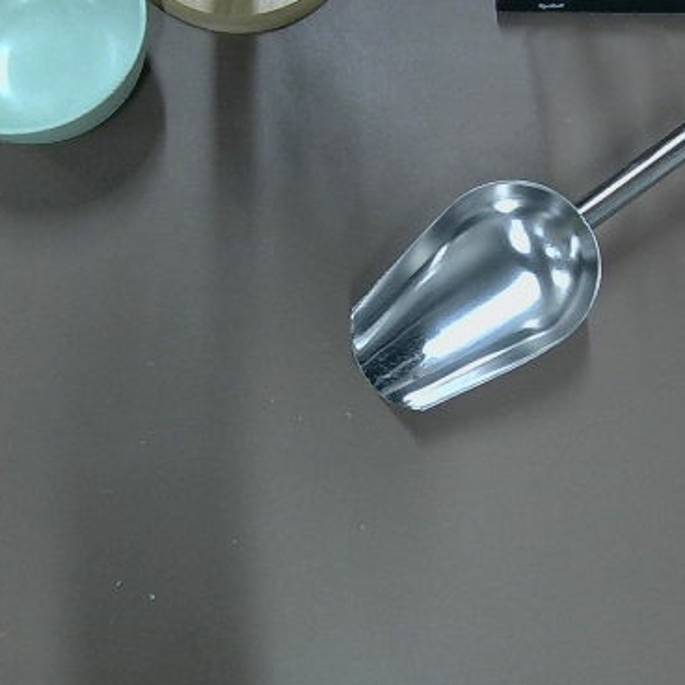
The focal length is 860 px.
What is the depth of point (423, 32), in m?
0.536
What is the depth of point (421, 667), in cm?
46.5
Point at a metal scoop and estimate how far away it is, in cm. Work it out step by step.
Position in the image: (499, 280)
Opposite edges: (480, 187), (593, 300)
Apparent span = √((593 - 480)² + (300 - 187)²) = 160 px
True span ≈ 8.9 cm
Depth = focal length · true span / apparent span = 860 · 8.9 / 160 = 47.8 cm
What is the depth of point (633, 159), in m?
0.528
